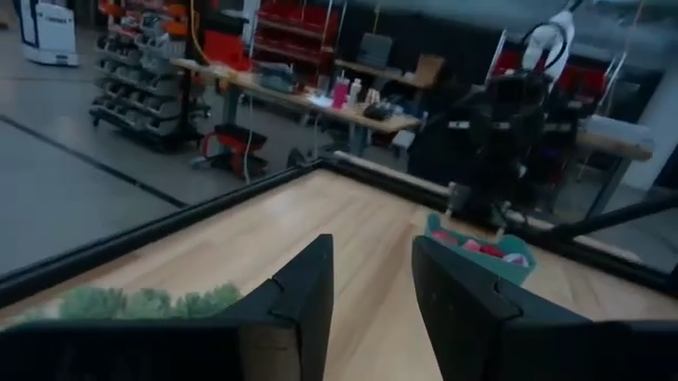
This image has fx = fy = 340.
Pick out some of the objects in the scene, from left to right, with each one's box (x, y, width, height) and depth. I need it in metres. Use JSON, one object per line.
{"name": "wooden workbench", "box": [0, 169, 678, 212], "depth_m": 0.366}
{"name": "white mobile robot", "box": [18, 0, 60, 67], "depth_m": 4.530}
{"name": "wooden workbench", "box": [172, 59, 248, 74], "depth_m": 2.371}
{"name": "red item", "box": [200, 125, 67, 33], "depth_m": 2.791}
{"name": "red item", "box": [204, 31, 46, 40], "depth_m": 2.729}
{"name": "pink bottle", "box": [332, 75, 18, 34], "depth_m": 2.226}
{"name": "white bottle", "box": [347, 78, 14, 29], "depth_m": 2.354}
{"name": "red item", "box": [479, 244, 25, 14], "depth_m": 0.500}

